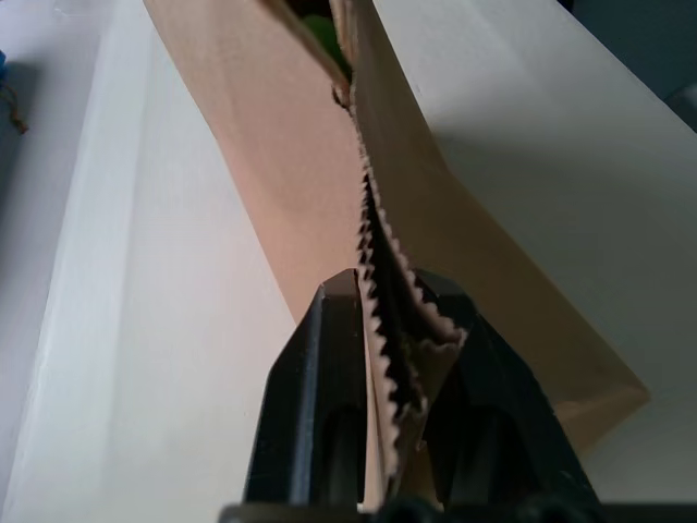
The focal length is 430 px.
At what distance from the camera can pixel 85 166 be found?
1.012 ft

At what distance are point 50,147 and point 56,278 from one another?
134 millimetres

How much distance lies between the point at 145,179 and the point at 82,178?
0.185 feet

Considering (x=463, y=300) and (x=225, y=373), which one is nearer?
(x=463, y=300)

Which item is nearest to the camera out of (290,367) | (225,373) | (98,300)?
(290,367)

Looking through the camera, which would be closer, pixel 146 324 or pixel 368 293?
pixel 368 293

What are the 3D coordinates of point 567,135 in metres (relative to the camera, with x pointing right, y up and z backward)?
(0.115, 0.067, -0.221)

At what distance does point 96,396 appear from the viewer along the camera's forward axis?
21.0cm

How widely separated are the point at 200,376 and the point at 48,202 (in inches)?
7.72

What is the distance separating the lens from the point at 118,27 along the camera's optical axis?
40.8cm

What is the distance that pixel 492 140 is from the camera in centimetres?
23.0

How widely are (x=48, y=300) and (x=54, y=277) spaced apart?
1.6 cm

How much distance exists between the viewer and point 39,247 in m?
0.275

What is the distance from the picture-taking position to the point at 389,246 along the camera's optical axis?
0.075 metres

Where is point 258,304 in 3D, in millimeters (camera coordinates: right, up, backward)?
(-45, -20, -214)

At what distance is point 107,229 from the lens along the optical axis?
0.885 ft

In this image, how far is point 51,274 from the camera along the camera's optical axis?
261 millimetres

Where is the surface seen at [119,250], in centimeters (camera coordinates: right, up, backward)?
(-13.9, 0.9, -25.8)

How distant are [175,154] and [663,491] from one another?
30.9cm

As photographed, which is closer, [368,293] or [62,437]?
[368,293]

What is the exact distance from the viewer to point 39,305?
0.249m

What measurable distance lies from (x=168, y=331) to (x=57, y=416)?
0.066 metres

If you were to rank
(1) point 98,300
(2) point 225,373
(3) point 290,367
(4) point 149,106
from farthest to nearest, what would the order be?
(4) point 149,106, (1) point 98,300, (2) point 225,373, (3) point 290,367
